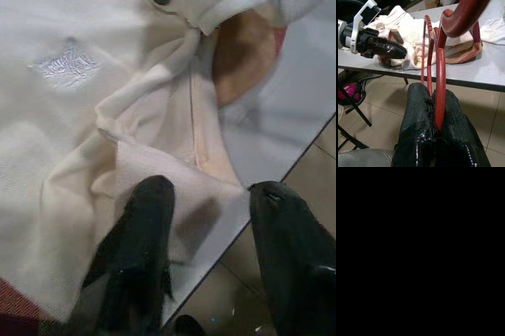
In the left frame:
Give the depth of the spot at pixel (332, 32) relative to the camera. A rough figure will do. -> It's 21cm away.
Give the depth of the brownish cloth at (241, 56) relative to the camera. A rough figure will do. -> It's 19cm away.
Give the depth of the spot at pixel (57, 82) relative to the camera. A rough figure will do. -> It's 15cm away.
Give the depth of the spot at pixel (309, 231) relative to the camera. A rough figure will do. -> It's 7cm away.
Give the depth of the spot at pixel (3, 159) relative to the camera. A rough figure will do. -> It's 14cm away.
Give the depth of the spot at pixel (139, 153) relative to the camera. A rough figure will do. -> It's 12cm away.
